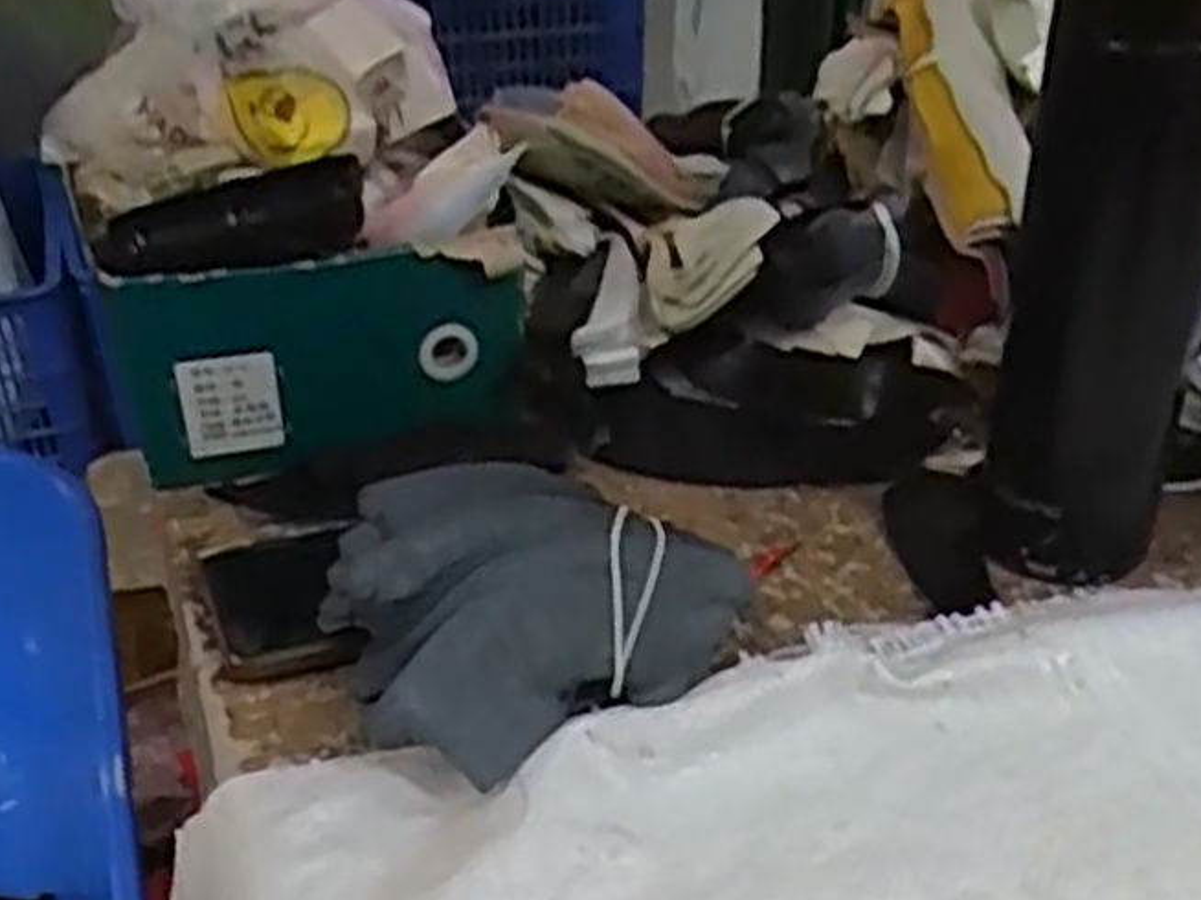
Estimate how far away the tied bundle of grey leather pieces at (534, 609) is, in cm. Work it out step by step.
Opposite edges: (321, 606), (749, 606)
True span ≈ 14.4 cm
Span in pixels = 749 - 321 = 428 px
Focal length ≈ 1390 px
Depth = focal length * true span / span in pixels = 1390 * 14.4 / 428 = 46.8 cm
